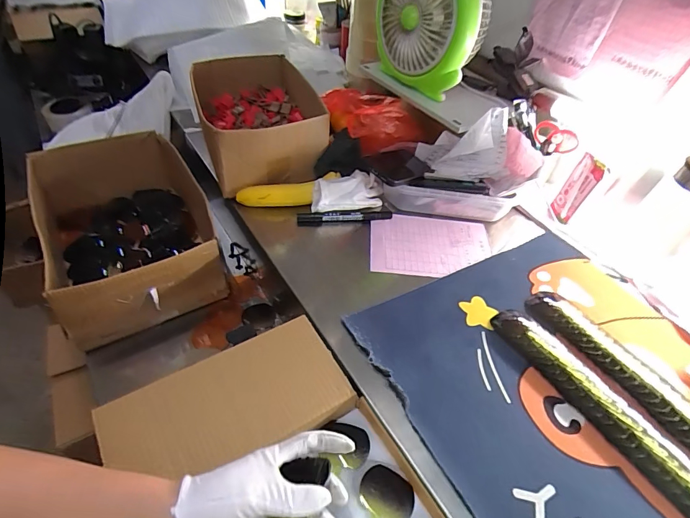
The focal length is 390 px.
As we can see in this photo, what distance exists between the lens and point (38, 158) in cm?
80.7

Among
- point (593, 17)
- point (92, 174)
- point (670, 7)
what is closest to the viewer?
point (670, 7)

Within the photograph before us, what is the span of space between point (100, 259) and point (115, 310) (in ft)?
0.798

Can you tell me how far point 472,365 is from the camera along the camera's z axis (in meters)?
0.506

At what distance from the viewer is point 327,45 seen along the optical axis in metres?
1.253

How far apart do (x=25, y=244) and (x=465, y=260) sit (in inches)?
47.29

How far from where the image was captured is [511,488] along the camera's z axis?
412 mm

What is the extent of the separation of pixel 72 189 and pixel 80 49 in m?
0.750

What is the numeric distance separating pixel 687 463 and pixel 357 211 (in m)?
0.541

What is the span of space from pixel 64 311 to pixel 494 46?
890 millimetres

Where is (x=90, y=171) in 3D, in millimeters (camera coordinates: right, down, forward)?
(-542, -186, 841)

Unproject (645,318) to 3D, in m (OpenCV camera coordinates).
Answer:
(0.439, 0.088, 0.577)

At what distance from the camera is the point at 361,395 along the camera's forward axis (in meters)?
0.484

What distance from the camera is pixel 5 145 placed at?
153.7 cm

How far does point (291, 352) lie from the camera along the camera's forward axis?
1.689 ft

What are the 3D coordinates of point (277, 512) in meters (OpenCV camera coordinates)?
(-0.053, 0.197, 0.307)

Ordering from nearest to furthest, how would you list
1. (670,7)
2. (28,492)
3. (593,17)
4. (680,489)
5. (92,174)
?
(28,492), (680,489), (670,7), (593,17), (92,174)

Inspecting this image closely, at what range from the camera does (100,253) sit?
0.805 meters

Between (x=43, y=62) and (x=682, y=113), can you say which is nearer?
(x=682, y=113)

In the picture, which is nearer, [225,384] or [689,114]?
[225,384]

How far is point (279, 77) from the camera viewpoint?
88.3 cm

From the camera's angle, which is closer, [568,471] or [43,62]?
[568,471]

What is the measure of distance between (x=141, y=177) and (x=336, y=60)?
2.135 feet
